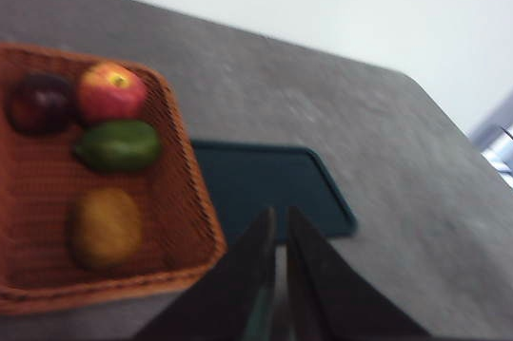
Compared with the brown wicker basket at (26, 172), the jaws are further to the right in the image.
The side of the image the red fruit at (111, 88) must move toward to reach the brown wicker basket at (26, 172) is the left.
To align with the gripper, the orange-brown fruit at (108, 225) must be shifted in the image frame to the right.
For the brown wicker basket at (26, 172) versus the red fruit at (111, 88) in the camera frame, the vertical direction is down.
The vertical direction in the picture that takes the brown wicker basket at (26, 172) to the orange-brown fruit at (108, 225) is down.
